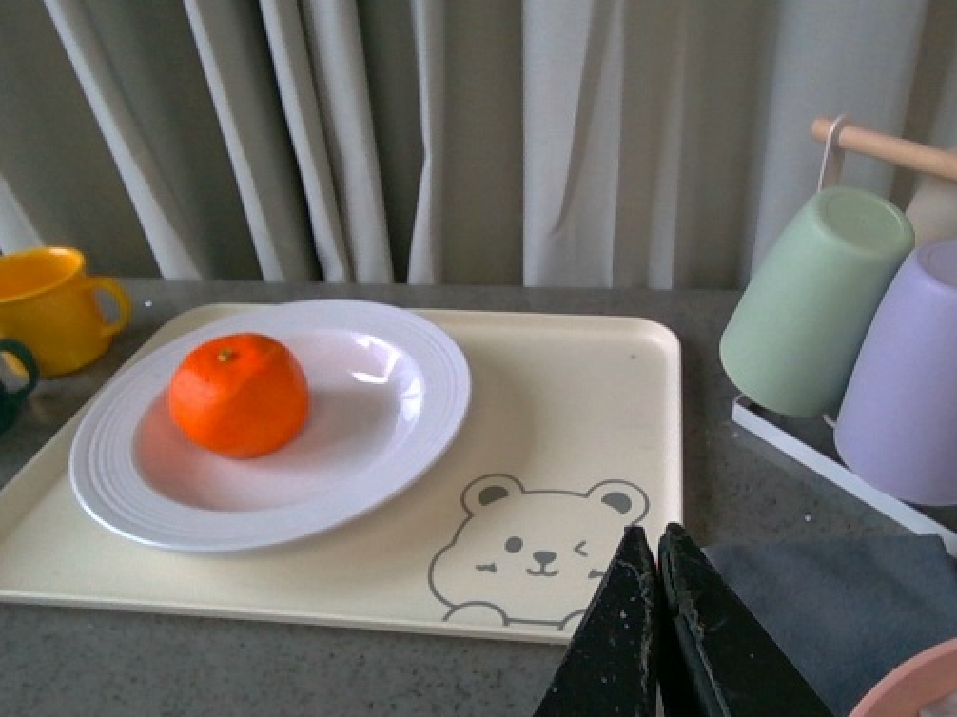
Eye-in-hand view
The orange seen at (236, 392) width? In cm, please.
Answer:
Around 7.4 cm, I'd say.
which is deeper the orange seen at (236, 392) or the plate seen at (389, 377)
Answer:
I think the plate.
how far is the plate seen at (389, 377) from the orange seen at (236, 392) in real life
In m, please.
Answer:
About 0.100 m, straight-line.
